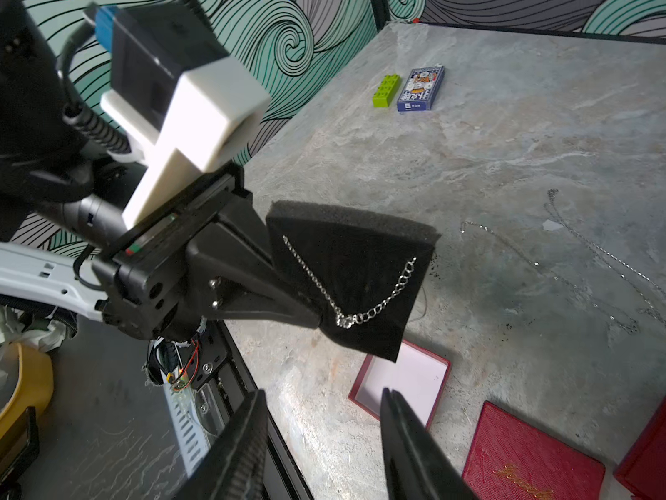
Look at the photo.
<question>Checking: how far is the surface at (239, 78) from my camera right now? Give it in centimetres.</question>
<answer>The camera is 10.7 centimetres from the surface at (239, 78).</answer>
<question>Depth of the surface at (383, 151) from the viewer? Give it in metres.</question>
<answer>Somewhere near 0.508 metres.</answer>
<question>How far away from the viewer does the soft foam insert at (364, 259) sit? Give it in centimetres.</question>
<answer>The camera is 13.5 centimetres from the soft foam insert at (364, 259).</answer>
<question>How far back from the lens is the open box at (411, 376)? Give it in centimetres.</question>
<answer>Approximately 32.3 centimetres.</answer>
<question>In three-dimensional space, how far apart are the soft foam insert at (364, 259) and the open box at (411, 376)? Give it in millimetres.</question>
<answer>Around 239 millimetres.</answer>
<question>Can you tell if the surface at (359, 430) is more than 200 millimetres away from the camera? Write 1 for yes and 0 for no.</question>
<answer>1</answer>
